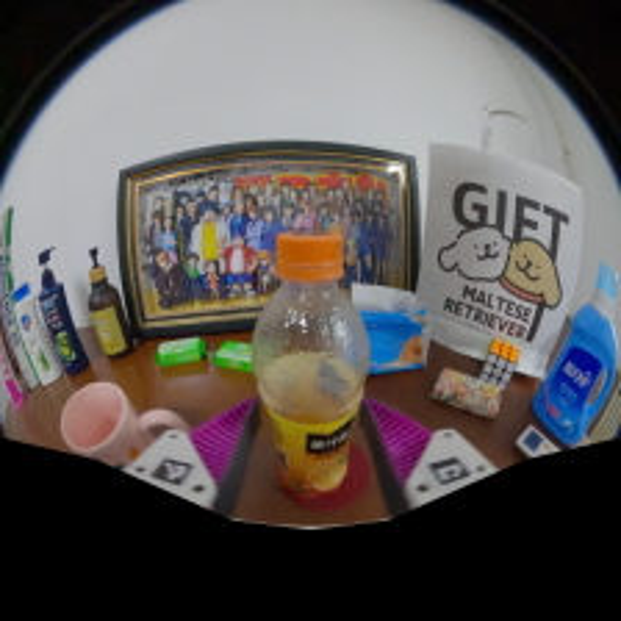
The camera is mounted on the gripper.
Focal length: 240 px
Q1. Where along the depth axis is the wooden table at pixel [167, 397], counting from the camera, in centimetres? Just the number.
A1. 28.1

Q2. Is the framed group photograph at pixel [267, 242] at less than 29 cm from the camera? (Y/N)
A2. N.

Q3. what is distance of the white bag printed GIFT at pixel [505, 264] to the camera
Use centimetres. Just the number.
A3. 27.8

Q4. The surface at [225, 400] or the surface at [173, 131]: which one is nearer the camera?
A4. surface at [225, 400]

